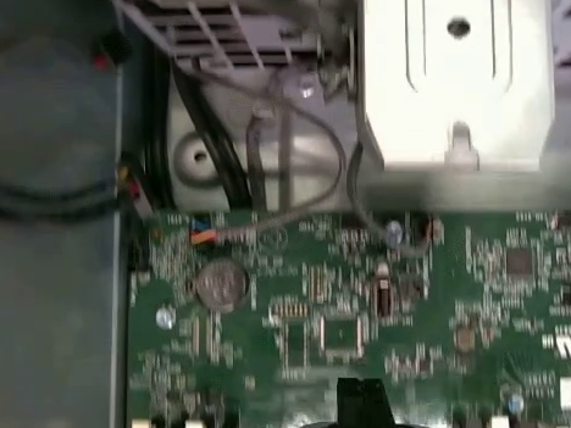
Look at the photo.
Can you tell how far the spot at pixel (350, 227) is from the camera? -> about 19.9 cm
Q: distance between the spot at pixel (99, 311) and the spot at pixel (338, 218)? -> about 9.9 cm
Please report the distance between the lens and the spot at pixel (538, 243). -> about 19.2 cm
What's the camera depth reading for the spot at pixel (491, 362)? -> about 19.2 cm
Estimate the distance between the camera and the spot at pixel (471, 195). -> about 20.7 cm
